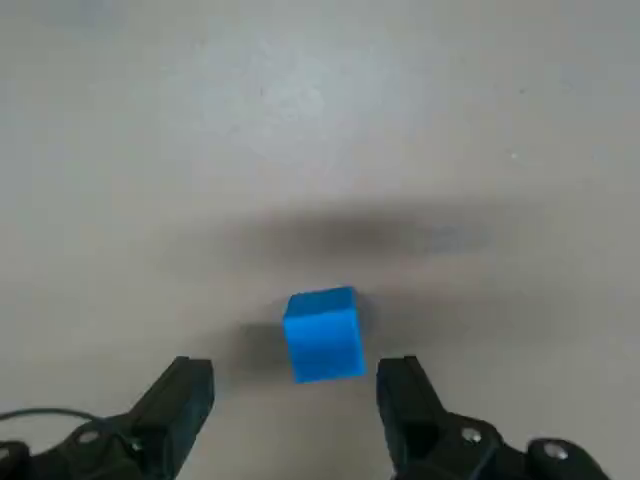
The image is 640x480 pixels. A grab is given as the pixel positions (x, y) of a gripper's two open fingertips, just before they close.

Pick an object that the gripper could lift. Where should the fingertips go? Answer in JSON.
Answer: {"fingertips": [[273, 330], [378, 315]]}

